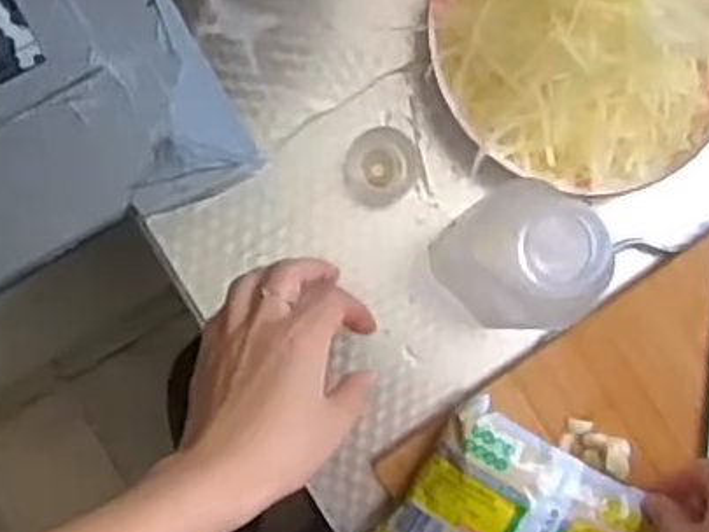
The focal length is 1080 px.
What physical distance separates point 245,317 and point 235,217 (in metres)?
0.135

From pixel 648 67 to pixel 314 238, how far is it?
0.210m

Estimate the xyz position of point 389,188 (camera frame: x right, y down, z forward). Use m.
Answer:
(0.021, -0.045, 0.644)

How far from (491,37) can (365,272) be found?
0.151 metres

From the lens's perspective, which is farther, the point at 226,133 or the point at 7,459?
the point at 7,459

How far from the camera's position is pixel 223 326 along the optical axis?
0.521 m

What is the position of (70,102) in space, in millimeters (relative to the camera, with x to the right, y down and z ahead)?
(-160, -91, 634)

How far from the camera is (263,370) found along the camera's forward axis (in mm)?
485

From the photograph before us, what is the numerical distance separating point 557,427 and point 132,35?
33.4 centimetres

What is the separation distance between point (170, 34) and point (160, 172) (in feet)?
0.262

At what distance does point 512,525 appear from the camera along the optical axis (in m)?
0.586

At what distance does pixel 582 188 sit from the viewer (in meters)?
0.631

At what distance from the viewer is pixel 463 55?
612 millimetres

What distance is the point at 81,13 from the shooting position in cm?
63.5

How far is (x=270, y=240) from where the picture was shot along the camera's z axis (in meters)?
0.642

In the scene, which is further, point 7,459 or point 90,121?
point 7,459

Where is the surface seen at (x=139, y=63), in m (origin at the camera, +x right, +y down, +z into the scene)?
(-0.122, -0.114, 0.638)

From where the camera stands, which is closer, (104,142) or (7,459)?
(104,142)

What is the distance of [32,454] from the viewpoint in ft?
4.525

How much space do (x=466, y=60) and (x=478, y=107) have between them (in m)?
0.032

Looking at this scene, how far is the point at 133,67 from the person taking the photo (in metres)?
0.637
